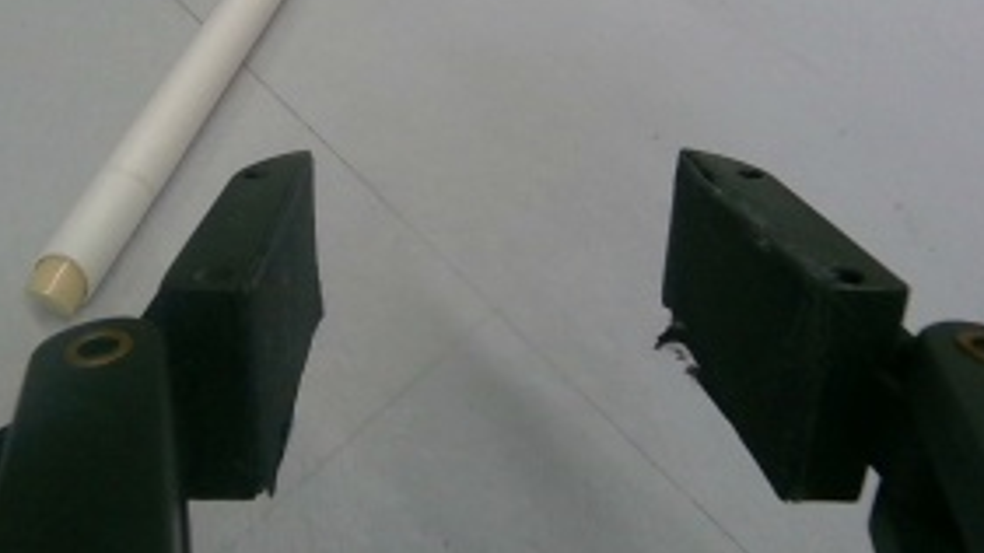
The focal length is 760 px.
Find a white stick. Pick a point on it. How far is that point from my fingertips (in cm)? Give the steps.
Where the fingertips would meet: at (486, 211), depth ~ 11.2 cm
White stick: at (89, 239), depth ~ 14.8 cm
Forward = object depth - fingertip depth = 14.8 - 11.2 = 3.6 cm
Right of the fingertips ~ -7.4 cm
Down from the fingertips ~ 0.8 cm
Straight-line distance = sqrt(forward**2 + right**2 + down**2) = sqrt(3.6**2 + (-7.4)**2 + 0.8**2) = 8.3 cm
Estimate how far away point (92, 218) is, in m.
0.15
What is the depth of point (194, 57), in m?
0.17
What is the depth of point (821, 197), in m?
0.17
